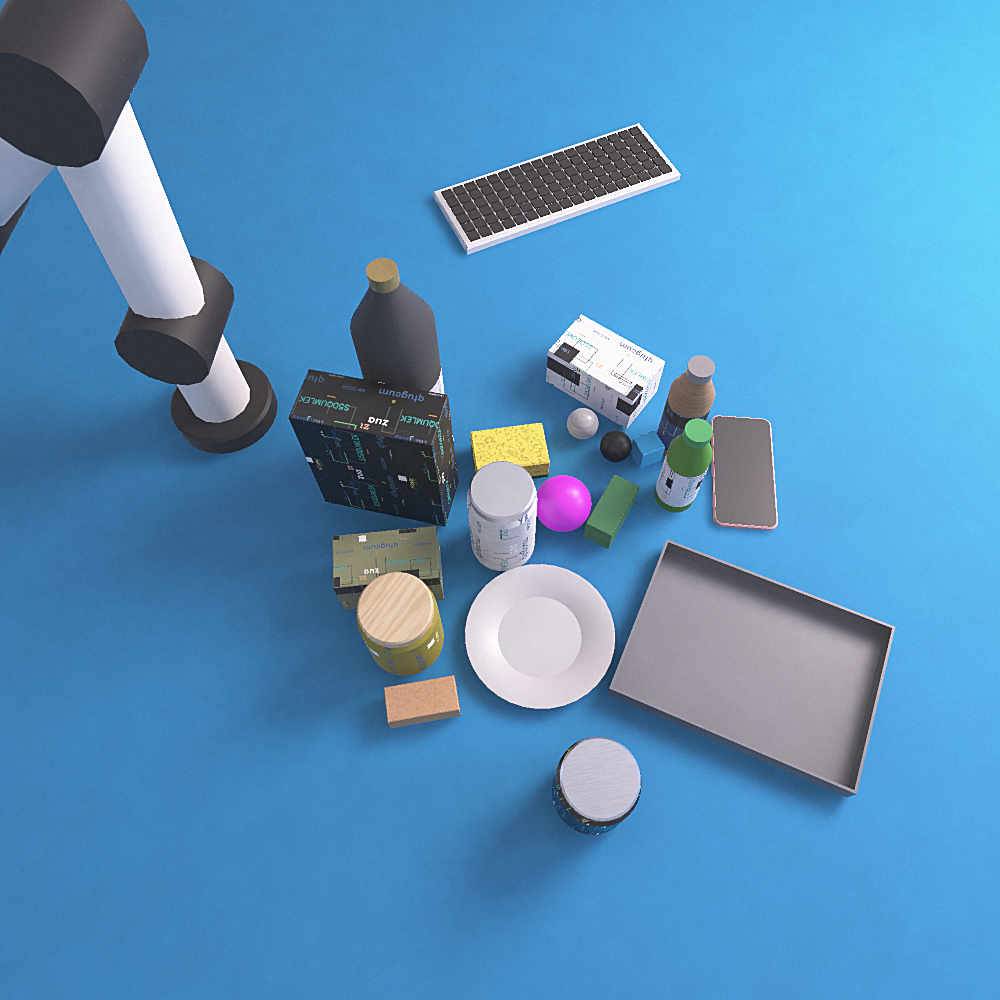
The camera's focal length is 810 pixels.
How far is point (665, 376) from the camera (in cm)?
108.5
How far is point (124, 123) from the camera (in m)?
0.666
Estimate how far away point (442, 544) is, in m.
0.976
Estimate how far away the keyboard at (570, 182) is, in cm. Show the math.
True size ≈ 35.5 cm
Endpoints: (449, 223), (661, 152)
Size in the image = sqrt((661 - 449)^2 + (223 - 152)^2) = 224 px
Distance from the camera = focal length * true size / size in the image = 810 * 35.5 / 224 = 128.4 cm
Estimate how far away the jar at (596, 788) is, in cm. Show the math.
True size ≈ 9.2 cm
Endpoints: (596, 737), (596, 834)
Size in the image = 834 - 737 = 97 px
Distance from the camera = focal length * true size / size in the image = 810 * 9.2 / 97 = 76.8 cm
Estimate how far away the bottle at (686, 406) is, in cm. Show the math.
True size ≈ 4.9 cm
Endpoints: (667, 400), (708, 413)
Size in the image = sqrt((708 - 667)^2 + (413 - 400)^2) = 43 px
Distance from the camera = focal length * true size / size in the image = 810 * 4.9 / 43 = 92.3 cm
